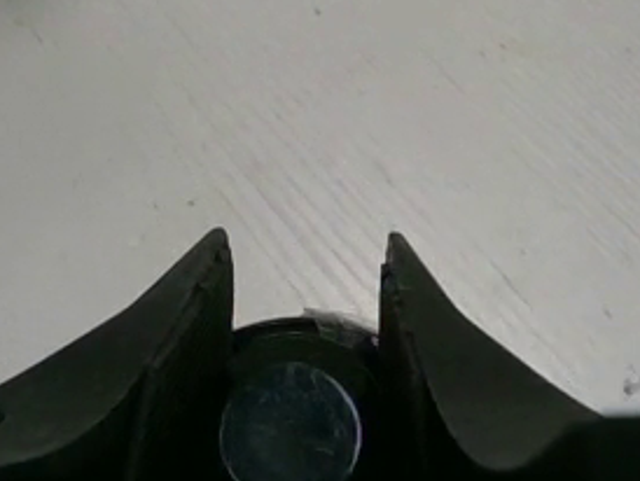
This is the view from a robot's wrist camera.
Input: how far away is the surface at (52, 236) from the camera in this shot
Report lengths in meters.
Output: 0.277
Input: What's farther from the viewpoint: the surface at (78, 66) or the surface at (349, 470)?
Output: surface at (78, 66)
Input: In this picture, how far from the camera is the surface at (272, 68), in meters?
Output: 0.298
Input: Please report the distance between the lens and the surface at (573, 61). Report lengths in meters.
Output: 0.300
